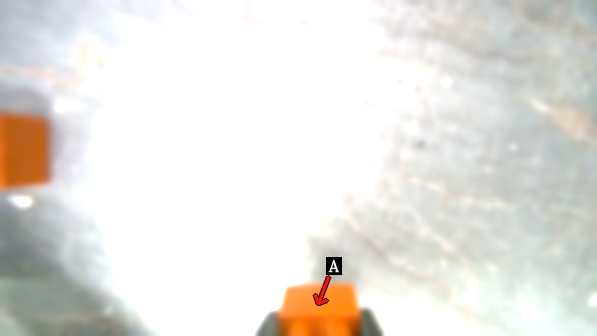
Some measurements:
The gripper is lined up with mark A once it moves 0.0 cm to the left and 1.0 cm up.
